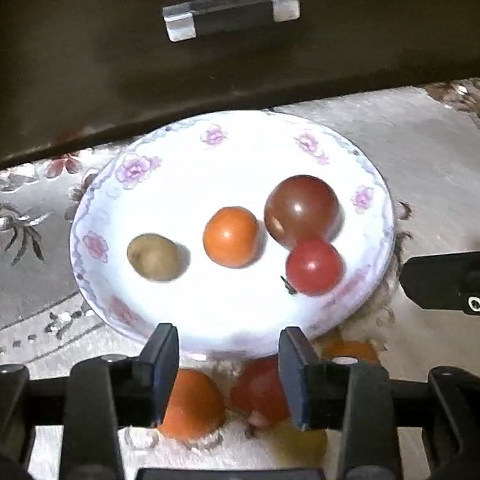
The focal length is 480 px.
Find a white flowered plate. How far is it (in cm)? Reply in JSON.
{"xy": [161, 166], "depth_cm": 31.7}
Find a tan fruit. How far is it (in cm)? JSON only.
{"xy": [152, 256], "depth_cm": 26.0}
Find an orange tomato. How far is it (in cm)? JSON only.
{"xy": [231, 236], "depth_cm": 25.5}
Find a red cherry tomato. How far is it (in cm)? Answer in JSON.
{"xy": [313, 266], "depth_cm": 23.4}
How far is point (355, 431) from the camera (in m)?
0.07
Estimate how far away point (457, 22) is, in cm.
33.5
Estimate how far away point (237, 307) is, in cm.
25.3
